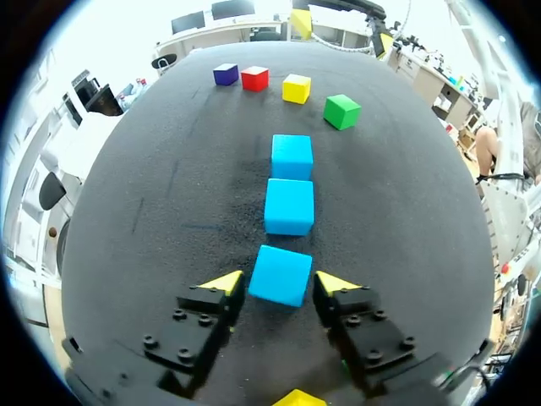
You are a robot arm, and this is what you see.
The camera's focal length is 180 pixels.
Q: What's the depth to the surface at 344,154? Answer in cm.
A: Its depth is about 17.1 cm.
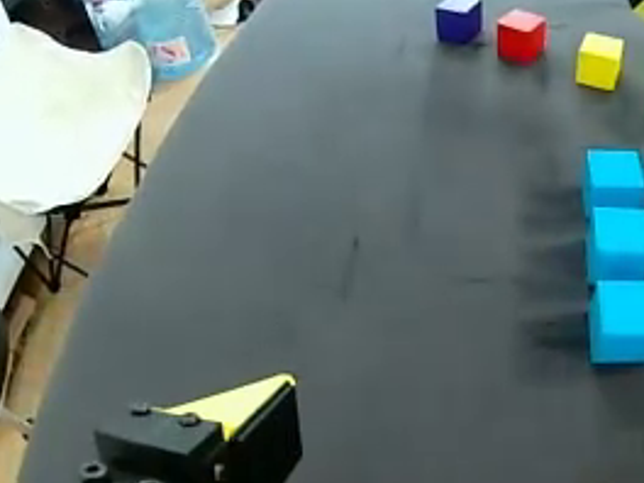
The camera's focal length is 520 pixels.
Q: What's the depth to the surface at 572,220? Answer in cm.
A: Its depth is about 26.9 cm.
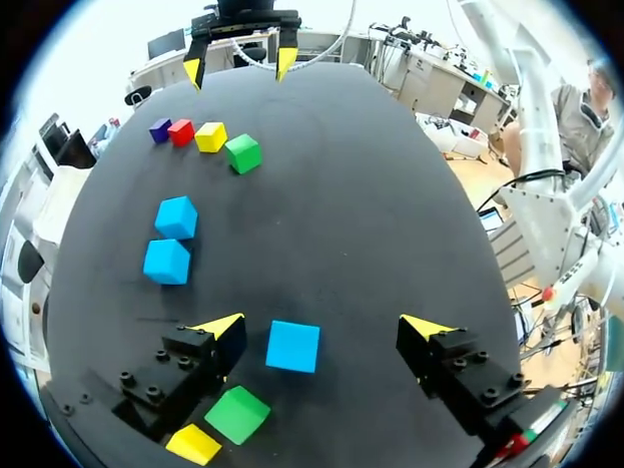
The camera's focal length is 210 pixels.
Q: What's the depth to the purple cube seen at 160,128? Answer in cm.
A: Its depth is about 24.5 cm.
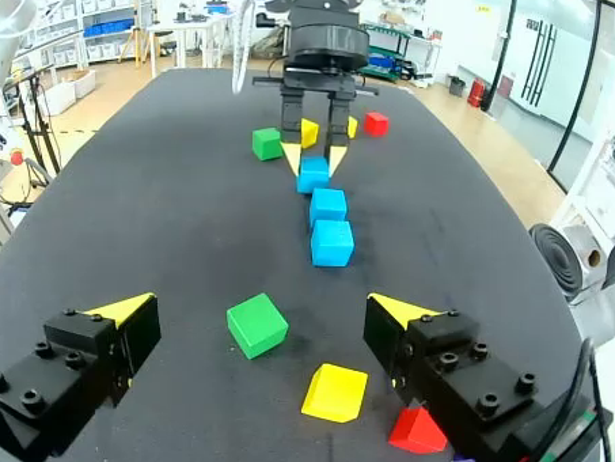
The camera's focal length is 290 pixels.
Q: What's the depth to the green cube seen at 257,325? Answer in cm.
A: Its depth is about 17.5 cm.
